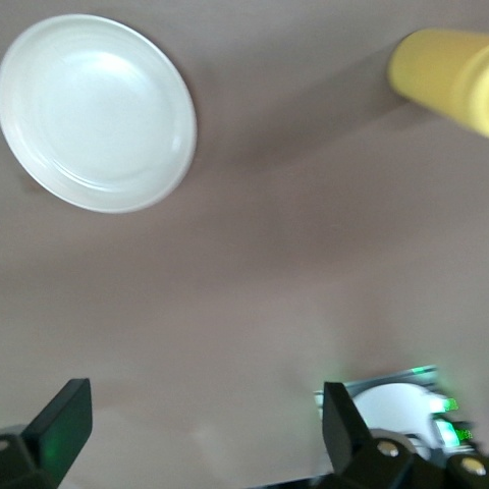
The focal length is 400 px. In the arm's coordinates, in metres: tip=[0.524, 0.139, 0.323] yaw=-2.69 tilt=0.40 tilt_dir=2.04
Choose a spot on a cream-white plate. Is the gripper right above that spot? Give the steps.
Cream-white plate: pixel (97, 114)
Spot straight below the gripper: (221, 155)
Offset right in the image ≈ -0.131 m
Offset up in the image ≈ 0.048 m
Image right, in the arm's axes = (cos(yaw), sin(yaw)) = (cos(-2.69), sin(-2.69)) = (-0.900, -0.436)
Image up, in the arm's axes = (-sin(yaw), cos(yaw)) = (0.436, -0.900)
Move = offset right · image right + offset up · image up = -0.131 · (-0.900, -0.436) + 0.048 · (0.436, -0.900) = (0.139, 0.014) m
Target = tip + move = (0.524, 0.139) + (0.139, 0.014) = (0.663, 0.153) m
Distance to move = √(0.139² + 0.014²) = 0.140 m
Lined up (within 0.02 m)? 0.140 ≥ 0.02, so no
